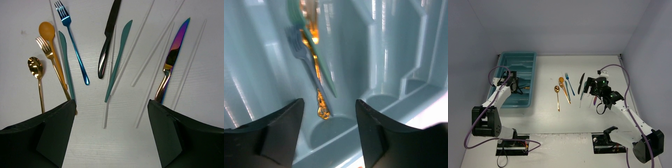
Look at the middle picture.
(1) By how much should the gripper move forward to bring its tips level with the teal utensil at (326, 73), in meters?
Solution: approximately 0.079 meters
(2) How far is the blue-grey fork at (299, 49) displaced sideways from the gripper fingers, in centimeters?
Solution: left 4.6 centimeters
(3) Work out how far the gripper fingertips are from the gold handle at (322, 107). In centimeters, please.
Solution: approximately 10.6 centimeters
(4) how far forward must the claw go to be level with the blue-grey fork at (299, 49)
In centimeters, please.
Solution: approximately 8.5 centimeters
